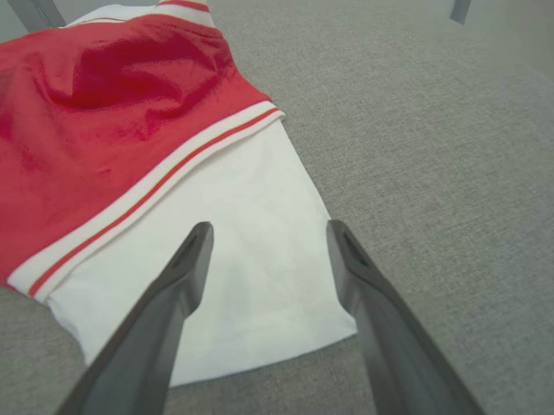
- Check whether the distance from the camera to point <431, 274> is below 20cm.
- yes
- Check whether the distance from the camera to point <77, 319> is below 16cm.
- yes
- Check whether the distance from the camera to point <184, 362> is below 20cm.
- yes
- Check whether the distance from the camera to point <163, 368> is below 15cm.
- yes
